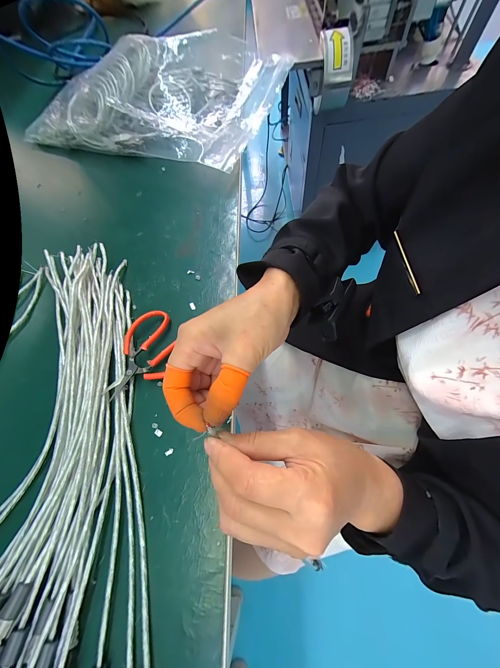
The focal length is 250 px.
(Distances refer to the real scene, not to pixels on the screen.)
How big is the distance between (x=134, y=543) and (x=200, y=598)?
0.074 meters

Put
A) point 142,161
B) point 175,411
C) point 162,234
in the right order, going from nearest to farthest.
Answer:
point 175,411 < point 162,234 < point 142,161

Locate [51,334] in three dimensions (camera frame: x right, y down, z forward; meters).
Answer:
(-0.262, 0.001, 0.333)

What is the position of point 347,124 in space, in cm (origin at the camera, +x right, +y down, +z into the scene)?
(28.1, -60.1, 72.9)

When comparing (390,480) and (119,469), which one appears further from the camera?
(119,469)

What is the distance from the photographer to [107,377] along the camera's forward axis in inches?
11.51

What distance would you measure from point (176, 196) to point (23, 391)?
1.190 feet

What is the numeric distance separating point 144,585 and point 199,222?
42.6 cm

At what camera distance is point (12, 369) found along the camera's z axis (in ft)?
1.042

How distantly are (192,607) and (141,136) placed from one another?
659 mm

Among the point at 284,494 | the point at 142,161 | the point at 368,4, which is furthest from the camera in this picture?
the point at 368,4

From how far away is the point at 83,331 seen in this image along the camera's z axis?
1.020ft

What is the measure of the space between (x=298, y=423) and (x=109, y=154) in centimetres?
64.8

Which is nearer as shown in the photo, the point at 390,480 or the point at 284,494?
the point at 284,494

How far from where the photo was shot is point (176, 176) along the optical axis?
0.436m

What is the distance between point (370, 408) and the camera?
36.0 cm

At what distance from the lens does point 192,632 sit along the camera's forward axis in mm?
204

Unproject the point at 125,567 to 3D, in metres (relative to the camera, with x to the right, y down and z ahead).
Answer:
(-0.110, 0.206, 0.224)

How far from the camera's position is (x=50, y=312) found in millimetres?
340

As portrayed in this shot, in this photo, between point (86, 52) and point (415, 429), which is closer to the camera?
point (415, 429)

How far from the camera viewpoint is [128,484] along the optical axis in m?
0.249

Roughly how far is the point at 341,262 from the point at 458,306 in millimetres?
113

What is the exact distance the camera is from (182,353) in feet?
0.574
